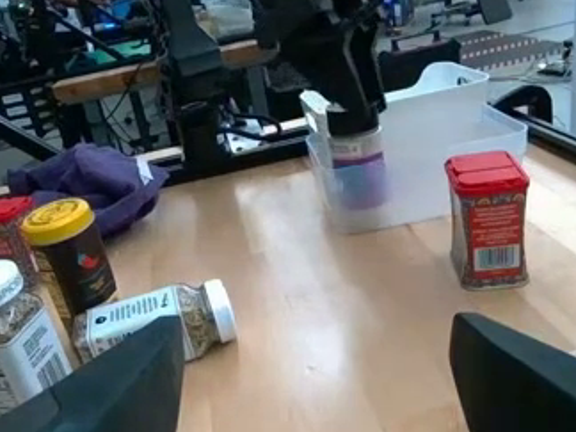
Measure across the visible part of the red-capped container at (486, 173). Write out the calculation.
True size ≈ 9.7 cm
Edges: (486, 153), (494, 287)
Apparent size = √((494 − 486)² + (287 − 153)²) = 134 px
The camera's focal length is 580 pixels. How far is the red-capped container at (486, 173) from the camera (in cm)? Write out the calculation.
Distance from the camera = focal length × true size / apparent size = 580 × 9.7 / 134 = 42.0 cm
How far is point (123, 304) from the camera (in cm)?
40.8
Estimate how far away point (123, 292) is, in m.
0.519
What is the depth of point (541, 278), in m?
0.421
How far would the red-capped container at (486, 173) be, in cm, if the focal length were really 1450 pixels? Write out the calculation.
Distance from the camera = focal length × true size / apparent size = 1450 × 9.7 / 134 = 105.0 cm
